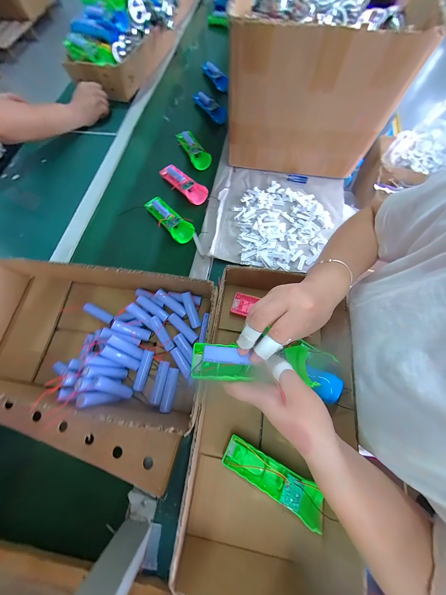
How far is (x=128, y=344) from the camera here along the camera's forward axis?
33.8cm

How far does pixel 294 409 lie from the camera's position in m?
0.190

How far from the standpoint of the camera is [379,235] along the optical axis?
287mm

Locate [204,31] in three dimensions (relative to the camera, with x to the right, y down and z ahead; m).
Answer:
(-0.083, -1.184, 0.854)

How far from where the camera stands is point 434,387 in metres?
0.178

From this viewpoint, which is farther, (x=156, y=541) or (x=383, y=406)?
(x=156, y=541)

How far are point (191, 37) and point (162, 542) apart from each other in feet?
5.387

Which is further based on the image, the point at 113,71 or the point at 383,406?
the point at 113,71

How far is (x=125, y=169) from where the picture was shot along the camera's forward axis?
1.626ft

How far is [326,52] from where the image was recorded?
31.5 centimetres

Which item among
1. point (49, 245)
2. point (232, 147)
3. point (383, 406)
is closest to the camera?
point (383, 406)

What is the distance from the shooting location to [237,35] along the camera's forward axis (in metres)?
0.322

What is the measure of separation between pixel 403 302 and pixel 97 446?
1.635ft

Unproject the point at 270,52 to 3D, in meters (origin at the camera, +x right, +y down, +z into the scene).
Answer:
(0.083, -0.428, 0.335)

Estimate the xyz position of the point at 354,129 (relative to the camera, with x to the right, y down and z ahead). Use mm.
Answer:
(286, -367, 418)

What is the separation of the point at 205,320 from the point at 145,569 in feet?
1.209

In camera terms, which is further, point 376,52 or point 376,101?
point 376,101

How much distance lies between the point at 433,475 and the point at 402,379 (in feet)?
0.257

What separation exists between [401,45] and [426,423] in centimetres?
52.6

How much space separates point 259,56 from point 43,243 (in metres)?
0.692

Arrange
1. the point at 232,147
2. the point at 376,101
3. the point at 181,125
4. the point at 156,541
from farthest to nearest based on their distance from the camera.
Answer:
the point at 181,125 > the point at 232,147 > the point at 376,101 > the point at 156,541

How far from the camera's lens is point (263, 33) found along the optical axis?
31.7 cm

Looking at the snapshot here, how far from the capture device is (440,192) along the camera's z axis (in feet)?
0.688
